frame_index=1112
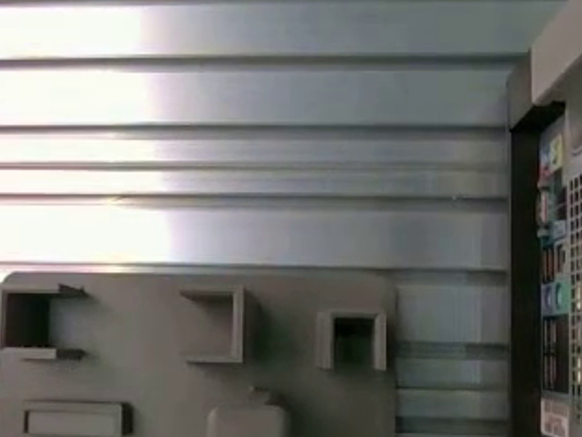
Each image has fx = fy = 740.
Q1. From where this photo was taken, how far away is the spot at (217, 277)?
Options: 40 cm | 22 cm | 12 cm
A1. 40 cm

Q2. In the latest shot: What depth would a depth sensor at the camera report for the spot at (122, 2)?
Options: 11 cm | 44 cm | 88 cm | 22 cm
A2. 44 cm

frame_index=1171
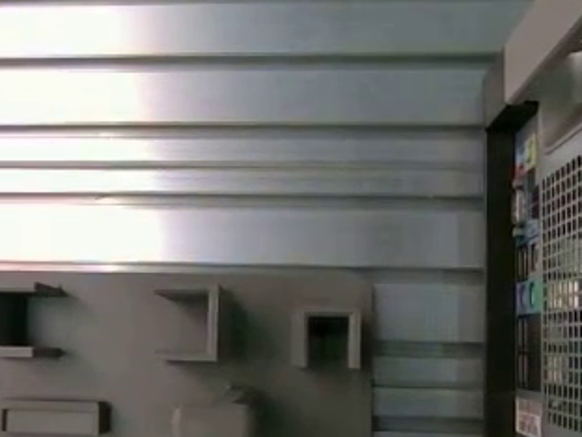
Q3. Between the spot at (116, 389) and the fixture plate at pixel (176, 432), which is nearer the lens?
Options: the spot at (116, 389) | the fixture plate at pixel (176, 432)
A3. the fixture plate at pixel (176, 432)

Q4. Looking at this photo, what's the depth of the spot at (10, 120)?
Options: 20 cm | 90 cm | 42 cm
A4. 42 cm

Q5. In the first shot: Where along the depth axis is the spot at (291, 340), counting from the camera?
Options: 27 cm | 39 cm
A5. 39 cm

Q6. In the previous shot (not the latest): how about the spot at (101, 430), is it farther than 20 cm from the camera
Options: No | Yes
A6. Yes

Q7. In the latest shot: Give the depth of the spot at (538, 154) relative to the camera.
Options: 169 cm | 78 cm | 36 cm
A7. 36 cm

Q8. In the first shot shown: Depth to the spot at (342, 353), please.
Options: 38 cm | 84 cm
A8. 38 cm

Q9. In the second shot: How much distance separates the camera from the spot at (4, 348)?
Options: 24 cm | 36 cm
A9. 36 cm

